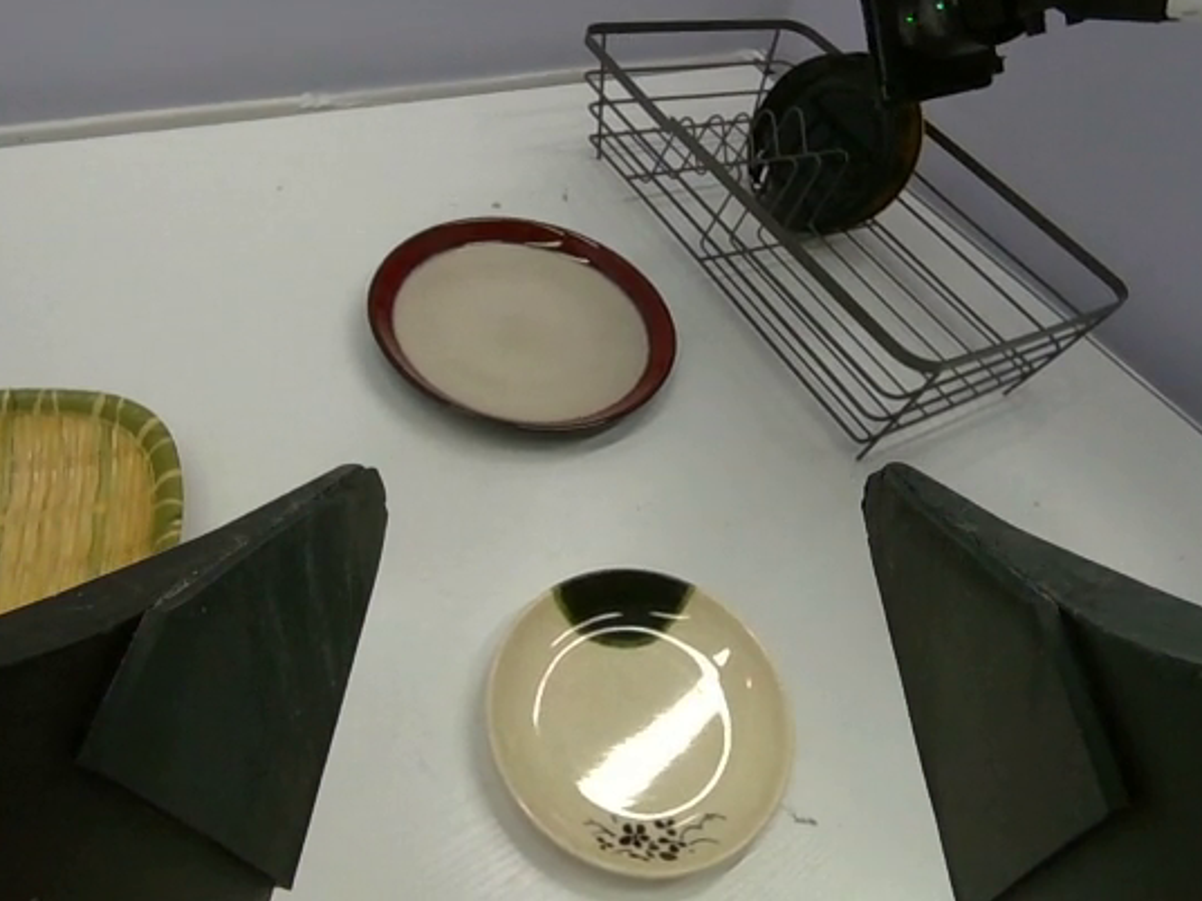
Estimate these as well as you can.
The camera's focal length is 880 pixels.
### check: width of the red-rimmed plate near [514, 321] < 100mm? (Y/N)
N

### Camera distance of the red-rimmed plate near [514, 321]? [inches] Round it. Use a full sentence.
Measured from the camera, the red-rimmed plate near [514, 321] is 23in away.

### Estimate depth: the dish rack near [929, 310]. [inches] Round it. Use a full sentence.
The estimated depth of the dish rack near [929, 310] from the camera is 29in.

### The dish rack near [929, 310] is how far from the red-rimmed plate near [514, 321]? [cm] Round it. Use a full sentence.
The Euclidean distance from the red-rimmed plate near [514, 321] to the dish rack near [929, 310] measures 36cm.

